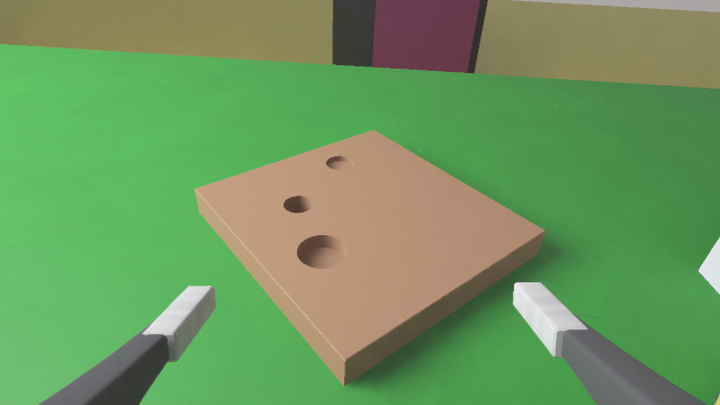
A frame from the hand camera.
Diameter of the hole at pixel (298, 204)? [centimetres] 1.8 centimeters
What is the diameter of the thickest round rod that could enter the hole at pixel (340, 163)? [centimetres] 2.0 centimeters
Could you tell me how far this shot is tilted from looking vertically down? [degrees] 55°
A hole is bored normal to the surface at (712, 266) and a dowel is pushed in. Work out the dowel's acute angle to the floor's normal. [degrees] 90°
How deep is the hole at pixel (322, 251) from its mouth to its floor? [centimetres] 0.9 centimeters
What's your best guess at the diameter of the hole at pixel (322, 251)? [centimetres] 2.7 centimeters
